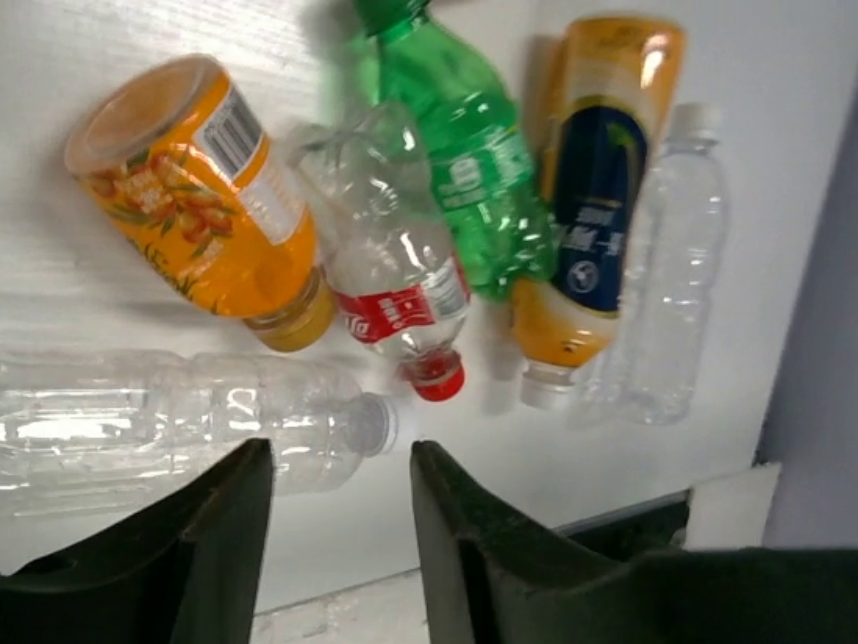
Distance from camera: which is greater, the green bottle at x=499, y=218 or the orange bottle at x=172, y=155?

The green bottle.

Hey, how wide's the orange bottle at x=172, y=155?

About 2.3 inches.

Need the orange bottle at x=172, y=155's length.

About 4.7 inches.

How far is the green bottle at x=499, y=218 located from the orange bottle at x=172, y=155?

About 6.3 inches.

